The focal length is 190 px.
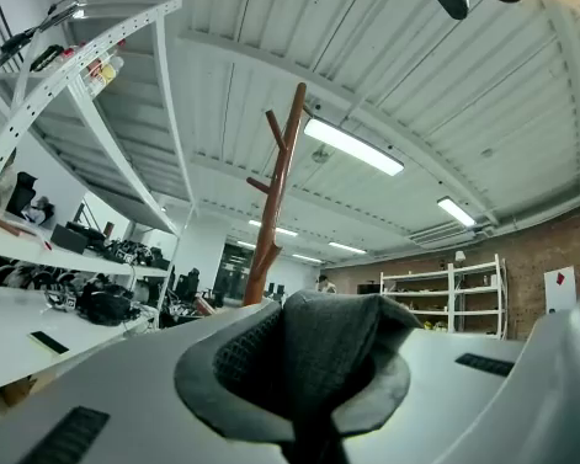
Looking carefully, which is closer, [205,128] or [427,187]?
[205,128]

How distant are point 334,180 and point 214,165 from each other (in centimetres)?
200.0

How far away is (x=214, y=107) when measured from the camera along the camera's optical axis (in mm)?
1849

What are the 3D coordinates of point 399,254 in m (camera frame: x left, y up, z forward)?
(-3.055, -0.662, 4.803)

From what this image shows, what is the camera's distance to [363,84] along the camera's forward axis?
1.355 meters

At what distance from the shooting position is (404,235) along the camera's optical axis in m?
4.046

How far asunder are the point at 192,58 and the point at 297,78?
110.5 cm

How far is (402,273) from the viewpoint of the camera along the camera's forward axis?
15.087ft

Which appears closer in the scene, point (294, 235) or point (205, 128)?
point (205, 128)

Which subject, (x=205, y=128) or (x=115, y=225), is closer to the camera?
(x=205, y=128)

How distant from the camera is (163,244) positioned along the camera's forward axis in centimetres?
487.9

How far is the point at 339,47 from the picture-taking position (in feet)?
3.534

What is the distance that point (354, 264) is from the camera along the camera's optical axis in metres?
5.404

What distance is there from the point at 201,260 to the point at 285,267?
2.377 m

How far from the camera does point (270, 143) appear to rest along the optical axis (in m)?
2.350

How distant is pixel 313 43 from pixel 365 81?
0.584 metres

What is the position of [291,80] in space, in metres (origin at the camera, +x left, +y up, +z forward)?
(-0.016, 1.264, 1.266)
